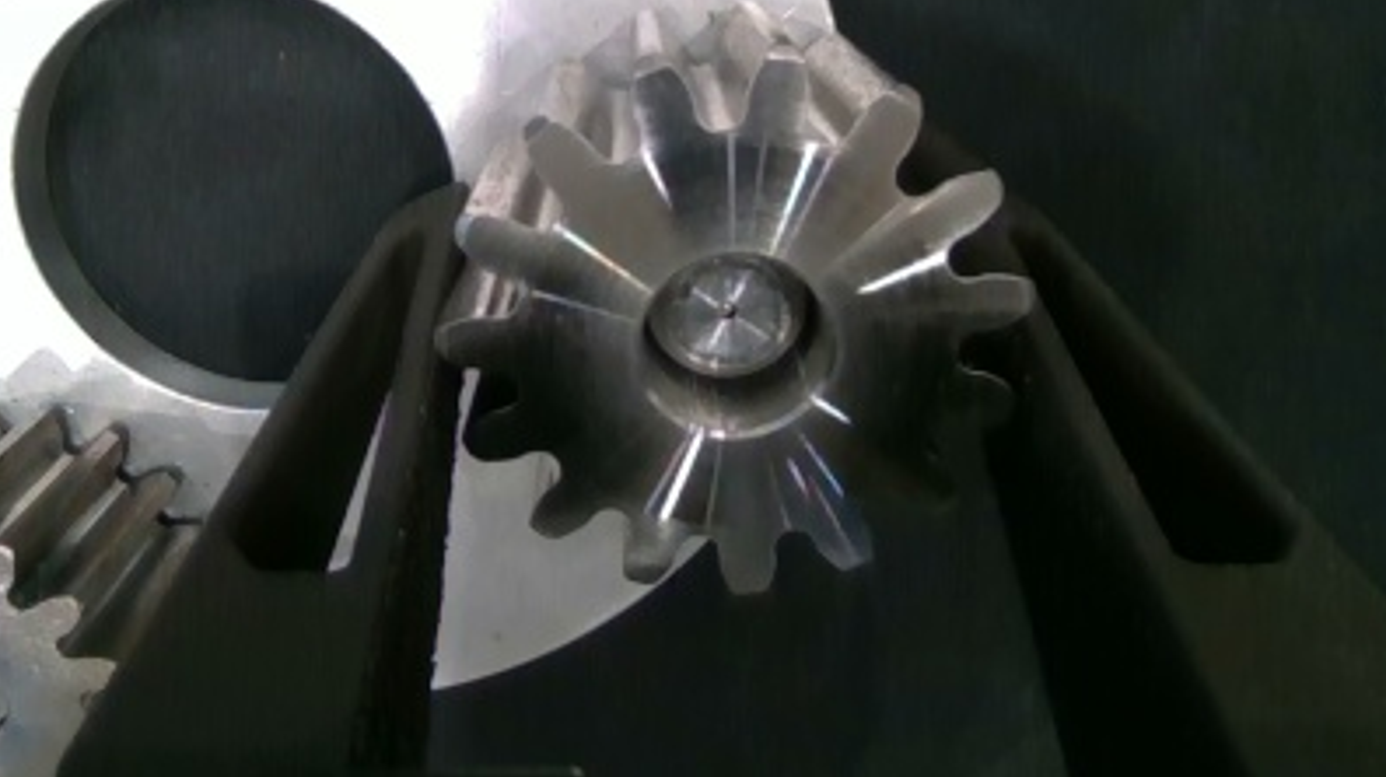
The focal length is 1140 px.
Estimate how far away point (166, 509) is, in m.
0.136
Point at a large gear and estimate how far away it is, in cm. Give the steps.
Location: (715, 320)
Endpoints: (562, 533), (892, 85)
Size in pixels = sqrt((892 - 562)**2 + (533 - 85)**2) = 556 px
Real size ~ 4.6 cm
Distance from the camera = focal length * real size / size in pixels = 1140 * 4.6 / 556 = 9.4 cm
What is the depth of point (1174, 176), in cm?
12.6
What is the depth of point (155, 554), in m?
0.130
